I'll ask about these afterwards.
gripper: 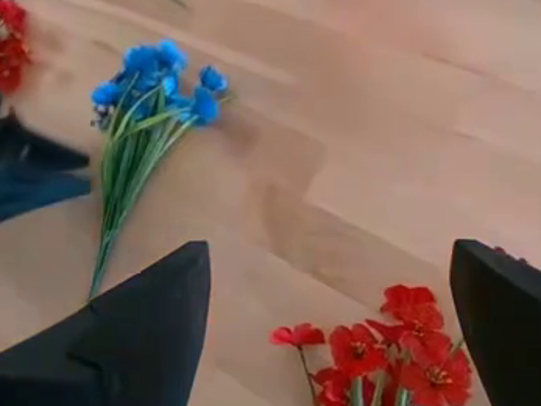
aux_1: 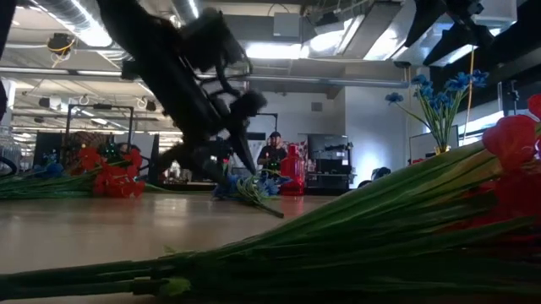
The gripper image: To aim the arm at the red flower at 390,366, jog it 55mm right and 172mm down.
